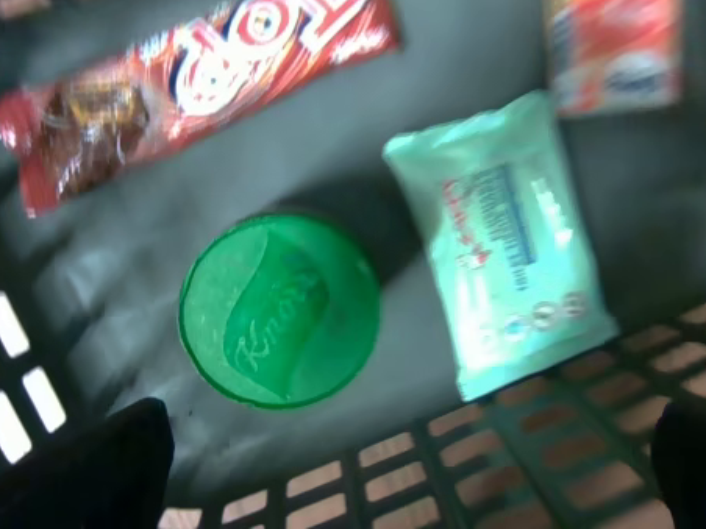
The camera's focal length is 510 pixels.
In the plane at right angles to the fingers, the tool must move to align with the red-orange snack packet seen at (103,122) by 0.126 m left and 0.027 m up.
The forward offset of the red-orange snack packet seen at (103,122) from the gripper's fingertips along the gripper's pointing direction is 0.140 m.
